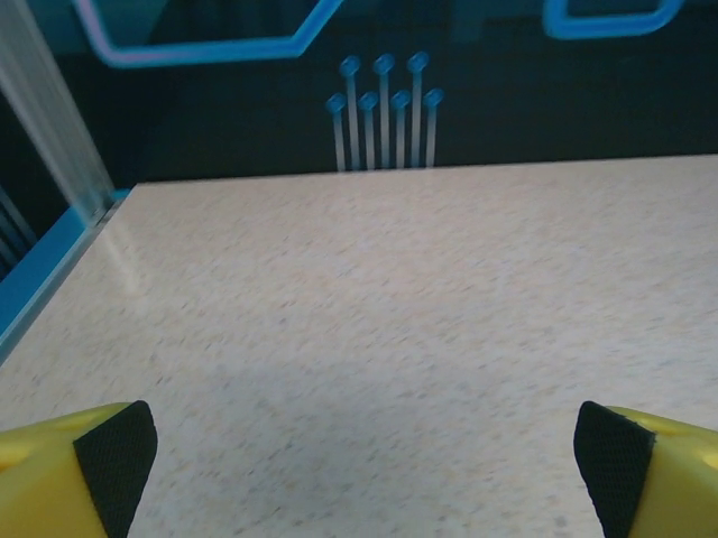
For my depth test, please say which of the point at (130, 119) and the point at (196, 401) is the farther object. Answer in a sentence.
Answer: Comparing the point at (130, 119) with the point at (196, 401), the object at greater depth is the point at (130, 119).
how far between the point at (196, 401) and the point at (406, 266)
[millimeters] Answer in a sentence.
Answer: The point at (196, 401) and the point at (406, 266) sit about 211 mm from each other.
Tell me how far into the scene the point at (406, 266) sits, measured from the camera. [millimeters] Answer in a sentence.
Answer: The camera sees the point at (406, 266) at a depth of 406 mm.
